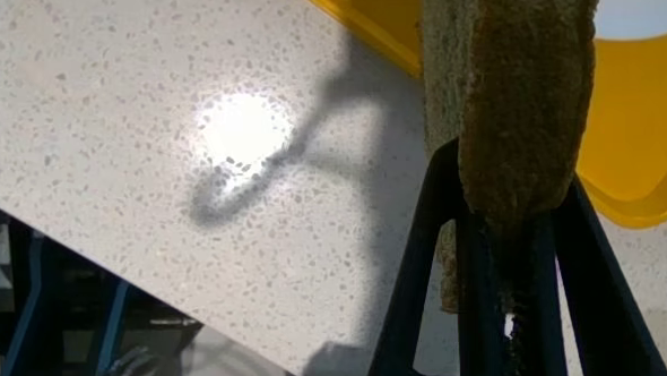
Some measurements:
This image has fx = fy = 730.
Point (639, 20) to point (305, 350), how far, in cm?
Looks like 27.9 cm.
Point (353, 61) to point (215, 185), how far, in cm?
Looks like 10.7 cm.
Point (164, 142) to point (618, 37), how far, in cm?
Looks like 26.6 cm.
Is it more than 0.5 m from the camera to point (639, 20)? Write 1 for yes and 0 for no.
0
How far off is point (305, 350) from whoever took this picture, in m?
Around 0.455 m.
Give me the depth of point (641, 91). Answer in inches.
It's roughly 16.7 in from the lens.
